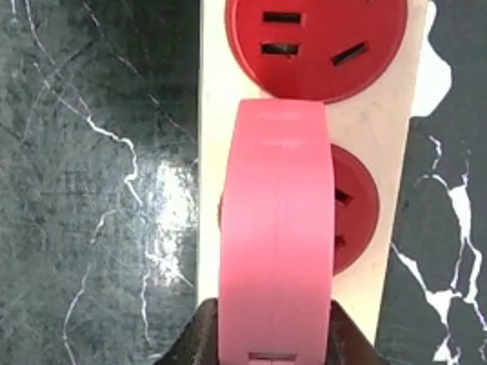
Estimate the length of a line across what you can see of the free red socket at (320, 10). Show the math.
Physical size ≈ 3.6 cm
Endpoints: (226, 10), (406, 10)
Apparent size = 406 − 226 = 180 px
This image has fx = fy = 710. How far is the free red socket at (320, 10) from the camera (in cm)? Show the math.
Depth = focal length × physical size ÷ apparent size = 710 × 3.6 ÷ 180 = 14.2 cm
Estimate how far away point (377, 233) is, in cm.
16.9
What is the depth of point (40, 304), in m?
0.20
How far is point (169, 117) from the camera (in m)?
0.18
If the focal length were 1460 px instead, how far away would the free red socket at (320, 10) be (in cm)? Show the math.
Depth = focal length × physical size ÷ apparent size = 1460 × 3.6 ÷ 180 = 29.2 cm
